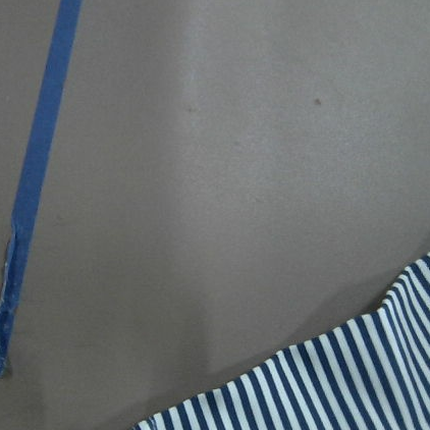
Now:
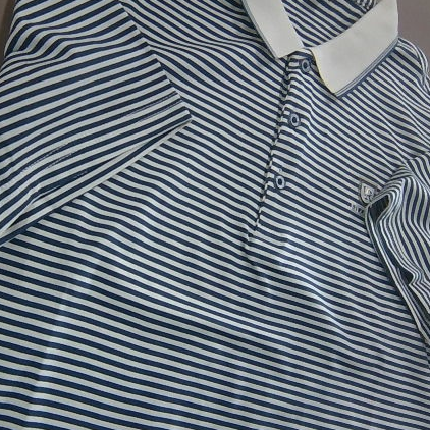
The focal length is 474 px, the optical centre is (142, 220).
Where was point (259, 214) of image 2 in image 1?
out of view
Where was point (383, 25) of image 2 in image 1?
out of view
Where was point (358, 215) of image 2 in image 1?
out of view
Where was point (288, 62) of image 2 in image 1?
out of view
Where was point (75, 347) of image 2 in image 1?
out of view
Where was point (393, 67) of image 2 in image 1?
out of view
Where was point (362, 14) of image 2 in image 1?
out of view
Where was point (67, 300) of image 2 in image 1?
out of view
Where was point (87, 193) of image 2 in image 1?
out of view
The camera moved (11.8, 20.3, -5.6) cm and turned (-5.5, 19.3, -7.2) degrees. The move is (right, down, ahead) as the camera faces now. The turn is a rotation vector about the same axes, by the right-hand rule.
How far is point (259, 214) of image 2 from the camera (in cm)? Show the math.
Same point in image 1: out of view, so can't triangulate
Depth: about 33.9 cm
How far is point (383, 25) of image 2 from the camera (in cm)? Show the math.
Same point in image 1: out of view, so can't triangulate
Depth: about 41.0 cm
